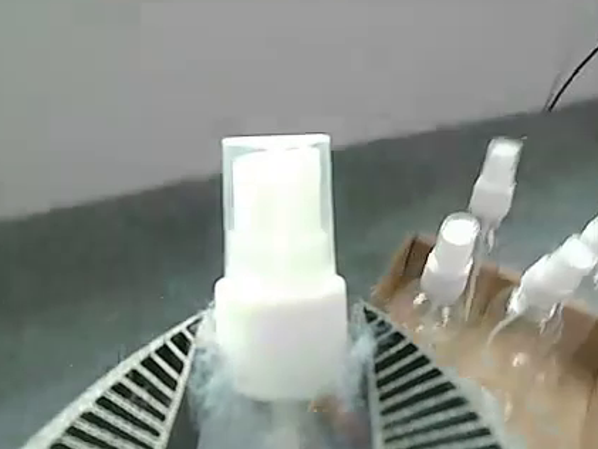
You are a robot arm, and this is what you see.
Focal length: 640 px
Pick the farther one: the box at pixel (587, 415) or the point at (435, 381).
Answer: box at pixel (587, 415)
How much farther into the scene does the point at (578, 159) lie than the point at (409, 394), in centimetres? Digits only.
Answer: 57.0
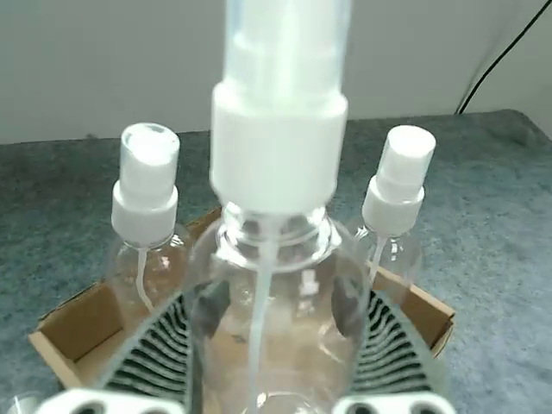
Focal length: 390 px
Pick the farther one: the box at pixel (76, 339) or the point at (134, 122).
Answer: point at (134, 122)
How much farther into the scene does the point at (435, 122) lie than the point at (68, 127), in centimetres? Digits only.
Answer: 6.9
